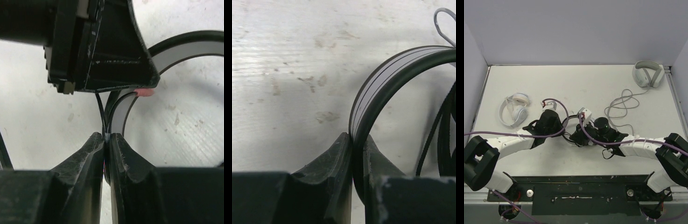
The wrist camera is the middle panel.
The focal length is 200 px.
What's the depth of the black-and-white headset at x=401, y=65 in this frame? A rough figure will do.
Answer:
About 122 mm
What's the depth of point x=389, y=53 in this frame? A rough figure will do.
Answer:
About 197 mm
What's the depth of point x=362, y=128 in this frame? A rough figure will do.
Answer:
About 115 mm
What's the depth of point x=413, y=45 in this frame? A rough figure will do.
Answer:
About 204 mm
